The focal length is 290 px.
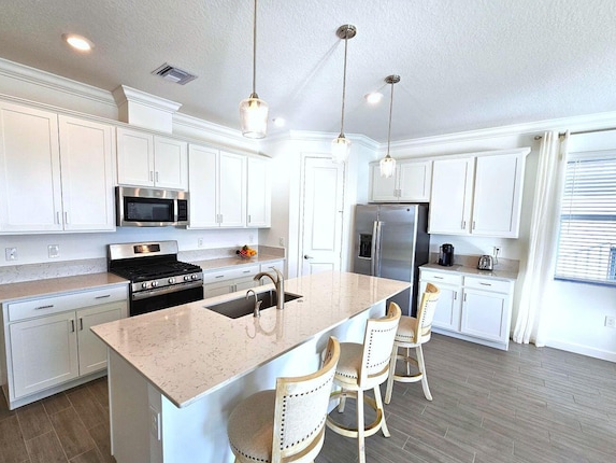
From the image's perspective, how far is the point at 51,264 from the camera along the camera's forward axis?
2.72 metres

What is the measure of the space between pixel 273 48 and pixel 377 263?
2953 millimetres

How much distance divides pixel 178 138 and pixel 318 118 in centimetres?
171

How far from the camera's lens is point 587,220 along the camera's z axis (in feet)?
11.2

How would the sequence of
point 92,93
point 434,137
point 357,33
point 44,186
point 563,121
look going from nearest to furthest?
1. point 357,33
2. point 44,186
3. point 92,93
4. point 563,121
5. point 434,137

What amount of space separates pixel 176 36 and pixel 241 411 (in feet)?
7.95

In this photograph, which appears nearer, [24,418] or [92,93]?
[24,418]

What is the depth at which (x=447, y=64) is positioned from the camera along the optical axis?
234 centimetres

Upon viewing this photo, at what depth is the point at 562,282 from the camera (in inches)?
140

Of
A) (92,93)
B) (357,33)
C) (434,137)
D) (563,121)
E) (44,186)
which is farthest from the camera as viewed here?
(434,137)

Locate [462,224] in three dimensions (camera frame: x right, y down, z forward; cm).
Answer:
(209, -9, 389)

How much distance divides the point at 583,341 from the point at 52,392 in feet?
18.4

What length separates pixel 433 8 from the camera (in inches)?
68.2

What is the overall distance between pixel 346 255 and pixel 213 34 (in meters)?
3.26

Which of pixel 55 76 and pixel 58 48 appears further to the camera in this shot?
pixel 55 76

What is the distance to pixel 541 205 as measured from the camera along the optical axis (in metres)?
3.53

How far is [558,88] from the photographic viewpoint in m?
2.73

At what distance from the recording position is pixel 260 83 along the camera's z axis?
2.74 meters

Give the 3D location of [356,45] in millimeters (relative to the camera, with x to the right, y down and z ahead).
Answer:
(349, -1334, 2115)

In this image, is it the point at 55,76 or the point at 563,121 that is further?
the point at 563,121

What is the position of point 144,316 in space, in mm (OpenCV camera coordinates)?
(-1014, 527, 1753)

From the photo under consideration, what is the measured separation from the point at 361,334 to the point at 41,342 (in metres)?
2.67

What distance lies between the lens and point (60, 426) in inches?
80.5
